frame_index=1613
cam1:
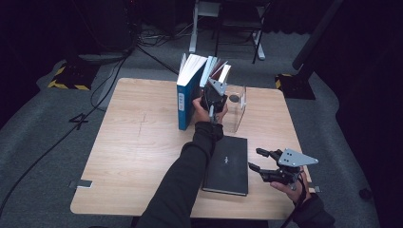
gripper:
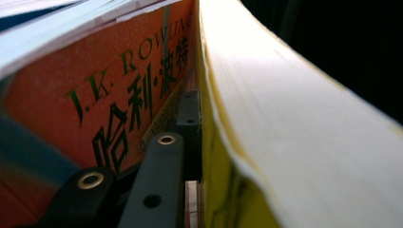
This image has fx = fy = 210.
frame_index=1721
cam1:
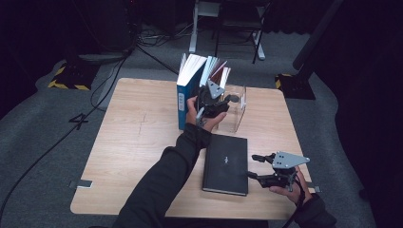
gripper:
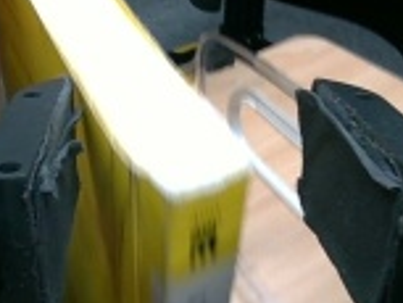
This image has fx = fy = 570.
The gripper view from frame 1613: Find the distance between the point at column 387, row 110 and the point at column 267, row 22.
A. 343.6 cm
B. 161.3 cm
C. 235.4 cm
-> B.
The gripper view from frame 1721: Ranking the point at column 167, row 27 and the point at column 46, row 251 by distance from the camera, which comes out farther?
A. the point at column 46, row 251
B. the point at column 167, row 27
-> B.
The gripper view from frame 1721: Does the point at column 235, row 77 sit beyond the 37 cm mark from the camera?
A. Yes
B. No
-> B.
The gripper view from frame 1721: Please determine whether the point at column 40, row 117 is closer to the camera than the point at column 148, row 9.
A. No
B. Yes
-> B.
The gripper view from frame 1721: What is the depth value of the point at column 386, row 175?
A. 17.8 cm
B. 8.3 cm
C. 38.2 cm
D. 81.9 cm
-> B.
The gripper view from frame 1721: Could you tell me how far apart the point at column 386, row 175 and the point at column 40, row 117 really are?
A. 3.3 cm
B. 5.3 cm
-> B.
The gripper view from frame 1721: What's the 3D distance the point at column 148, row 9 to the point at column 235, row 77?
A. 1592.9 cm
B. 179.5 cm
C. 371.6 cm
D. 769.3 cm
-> B.
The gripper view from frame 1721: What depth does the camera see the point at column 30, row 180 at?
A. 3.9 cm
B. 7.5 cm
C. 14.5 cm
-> B.
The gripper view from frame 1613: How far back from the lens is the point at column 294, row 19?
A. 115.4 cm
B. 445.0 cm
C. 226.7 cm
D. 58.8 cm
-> A.
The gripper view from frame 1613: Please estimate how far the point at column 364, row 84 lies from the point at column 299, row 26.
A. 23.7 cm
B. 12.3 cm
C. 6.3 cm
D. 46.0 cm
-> D.
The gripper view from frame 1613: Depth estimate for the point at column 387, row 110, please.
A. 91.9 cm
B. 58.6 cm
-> A.
